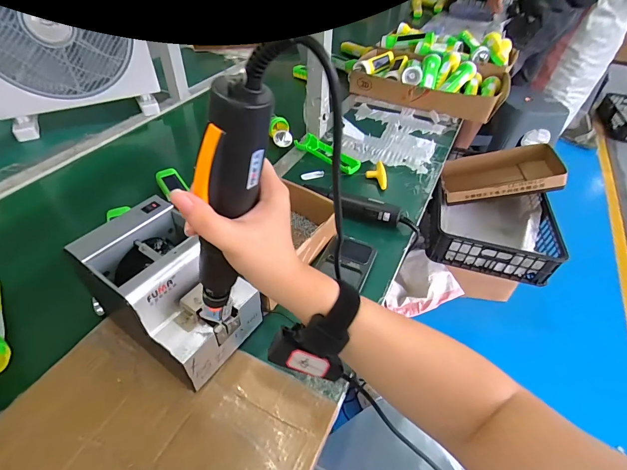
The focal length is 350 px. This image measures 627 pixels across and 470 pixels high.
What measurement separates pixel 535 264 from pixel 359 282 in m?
0.81

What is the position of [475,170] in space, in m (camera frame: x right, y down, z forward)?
(0.686, -0.274, 1.462)

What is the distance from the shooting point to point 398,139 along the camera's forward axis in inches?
33.52

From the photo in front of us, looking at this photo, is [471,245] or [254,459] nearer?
[254,459]

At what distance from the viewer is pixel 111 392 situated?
416 millimetres

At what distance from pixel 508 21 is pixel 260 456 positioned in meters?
1.83

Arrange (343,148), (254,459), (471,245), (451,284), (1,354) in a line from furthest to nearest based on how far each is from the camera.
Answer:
(451,284) > (471,245) > (343,148) > (1,354) > (254,459)

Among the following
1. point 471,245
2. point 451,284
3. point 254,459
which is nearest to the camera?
point 254,459

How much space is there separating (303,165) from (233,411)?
0.51 metres

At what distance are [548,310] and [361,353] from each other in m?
1.34

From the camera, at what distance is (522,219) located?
4.146 ft

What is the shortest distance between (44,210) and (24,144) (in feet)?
0.57

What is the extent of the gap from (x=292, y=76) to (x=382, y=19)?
4.447 ft

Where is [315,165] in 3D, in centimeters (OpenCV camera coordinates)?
(0.5, -15.3, 75.7)

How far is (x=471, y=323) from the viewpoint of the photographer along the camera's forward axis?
1400 millimetres

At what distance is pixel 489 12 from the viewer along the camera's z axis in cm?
148.7

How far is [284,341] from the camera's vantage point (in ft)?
1.06

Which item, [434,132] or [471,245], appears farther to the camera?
[471,245]

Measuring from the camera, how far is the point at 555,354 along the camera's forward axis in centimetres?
129.3

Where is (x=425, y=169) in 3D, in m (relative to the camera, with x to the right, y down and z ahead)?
(0.247, -0.144, 0.761)

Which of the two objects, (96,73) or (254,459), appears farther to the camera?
(96,73)

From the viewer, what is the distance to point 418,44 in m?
1.09

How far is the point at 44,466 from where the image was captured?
0.36 m
